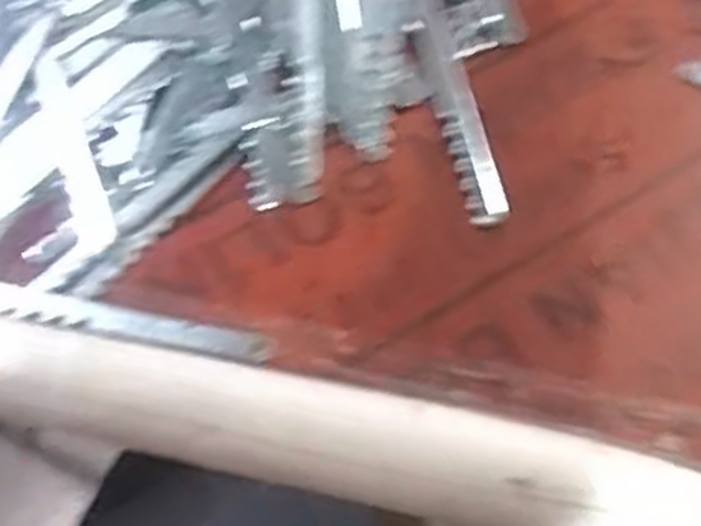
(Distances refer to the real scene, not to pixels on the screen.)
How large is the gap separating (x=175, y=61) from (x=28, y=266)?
127mm

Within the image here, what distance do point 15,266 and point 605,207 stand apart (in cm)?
28.4

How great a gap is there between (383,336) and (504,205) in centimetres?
9.1

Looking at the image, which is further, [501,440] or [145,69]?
[145,69]

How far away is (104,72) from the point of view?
0.49m

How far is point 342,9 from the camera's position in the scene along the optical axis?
1.713ft

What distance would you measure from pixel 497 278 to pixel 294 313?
9.8 centimetres

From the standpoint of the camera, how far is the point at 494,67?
51.2cm

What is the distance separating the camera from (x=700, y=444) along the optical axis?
16.17 inches

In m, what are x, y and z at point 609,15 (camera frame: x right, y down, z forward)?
(0.142, -0.136, 0.527)

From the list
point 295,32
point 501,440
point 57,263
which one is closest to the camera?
point 501,440

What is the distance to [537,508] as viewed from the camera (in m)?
0.40

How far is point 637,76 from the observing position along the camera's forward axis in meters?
0.51

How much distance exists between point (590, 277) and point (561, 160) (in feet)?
0.22

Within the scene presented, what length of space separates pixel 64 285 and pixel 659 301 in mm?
280

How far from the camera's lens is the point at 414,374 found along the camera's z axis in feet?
1.43

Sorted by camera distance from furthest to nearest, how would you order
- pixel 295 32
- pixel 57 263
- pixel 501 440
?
1. pixel 295 32
2. pixel 57 263
3. pixel 501 440

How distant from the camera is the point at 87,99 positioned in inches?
19.27

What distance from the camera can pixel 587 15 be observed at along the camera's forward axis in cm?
52.6

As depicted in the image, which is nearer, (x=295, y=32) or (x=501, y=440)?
(x=501, y=440)

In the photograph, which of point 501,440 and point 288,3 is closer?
point 501,440

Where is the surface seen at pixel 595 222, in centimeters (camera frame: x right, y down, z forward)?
(12.0, -2.0, 46.7)

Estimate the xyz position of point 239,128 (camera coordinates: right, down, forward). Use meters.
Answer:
(-0.055, -0.067, 0.487)
